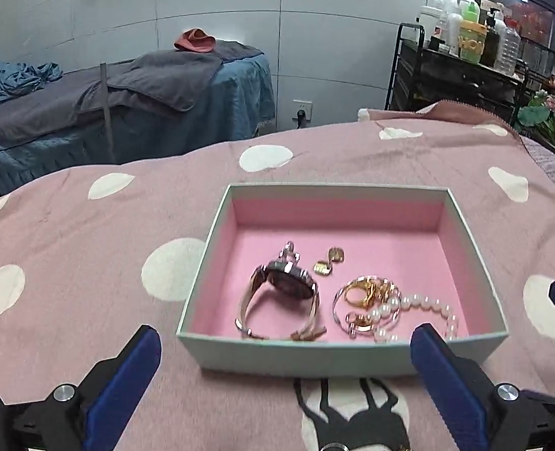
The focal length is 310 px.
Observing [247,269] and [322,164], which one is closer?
[247,269]

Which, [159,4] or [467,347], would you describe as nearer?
[467,347]

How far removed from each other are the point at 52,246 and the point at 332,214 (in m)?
0.292

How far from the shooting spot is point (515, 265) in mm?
232

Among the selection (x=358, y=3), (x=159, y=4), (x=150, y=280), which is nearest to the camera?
(x=150, y=280)

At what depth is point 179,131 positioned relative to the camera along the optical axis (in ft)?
2.545

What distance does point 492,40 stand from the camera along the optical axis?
0.633 meters

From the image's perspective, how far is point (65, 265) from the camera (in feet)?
0.827

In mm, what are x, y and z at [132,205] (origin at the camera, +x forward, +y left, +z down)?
(322, 162, -23)

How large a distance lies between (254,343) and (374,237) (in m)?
0.166

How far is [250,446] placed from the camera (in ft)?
0.489

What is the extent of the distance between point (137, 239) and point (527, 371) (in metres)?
0.358

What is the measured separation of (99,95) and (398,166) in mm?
762

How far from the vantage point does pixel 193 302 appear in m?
0.187

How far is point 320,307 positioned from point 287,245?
69 millimetres

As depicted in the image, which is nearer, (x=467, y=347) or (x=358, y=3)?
(x=467, y=347)

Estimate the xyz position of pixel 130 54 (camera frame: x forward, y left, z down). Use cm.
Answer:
(130.4, 75.3, -88.4)

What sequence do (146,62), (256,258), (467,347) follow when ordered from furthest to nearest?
(146,62) → (256,258) → (467,347)

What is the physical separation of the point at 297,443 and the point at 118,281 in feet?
0.631

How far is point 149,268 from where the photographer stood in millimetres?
256

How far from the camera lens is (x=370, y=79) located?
1.204m

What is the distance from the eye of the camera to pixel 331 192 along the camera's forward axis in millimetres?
267

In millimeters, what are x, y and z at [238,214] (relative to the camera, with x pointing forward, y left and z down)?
(291, 36, -11)
